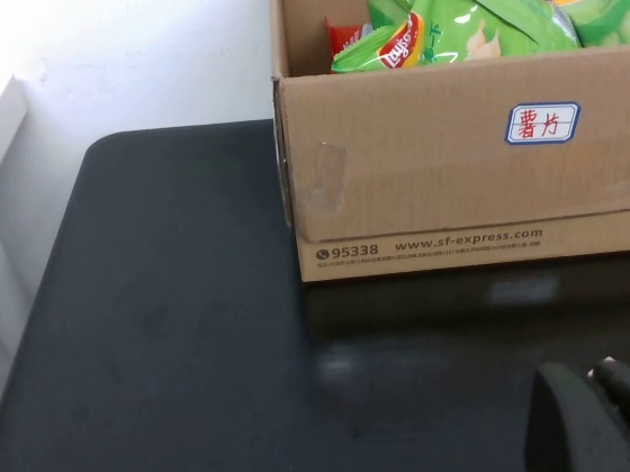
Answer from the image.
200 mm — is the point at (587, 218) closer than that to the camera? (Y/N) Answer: N
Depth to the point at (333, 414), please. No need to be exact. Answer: Approx. 365 mm
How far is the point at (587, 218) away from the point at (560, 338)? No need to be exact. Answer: Approx. 81 mm
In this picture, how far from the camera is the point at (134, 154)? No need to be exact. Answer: Approx. 583 mm
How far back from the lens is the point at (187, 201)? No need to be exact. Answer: Approx. 524 mm
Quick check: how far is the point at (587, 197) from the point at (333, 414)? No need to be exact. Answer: Approx. 203 mm
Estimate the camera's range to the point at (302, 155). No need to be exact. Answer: Approx. 376 mm
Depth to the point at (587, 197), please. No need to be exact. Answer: Approx. 415 mm
